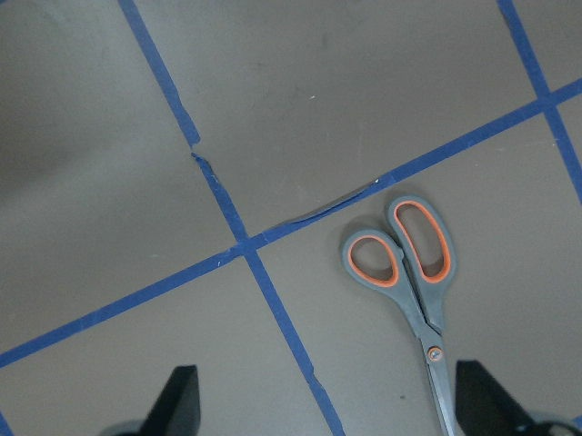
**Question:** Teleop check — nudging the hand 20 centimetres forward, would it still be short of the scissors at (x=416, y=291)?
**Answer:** no

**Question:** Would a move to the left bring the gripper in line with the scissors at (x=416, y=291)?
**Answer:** no

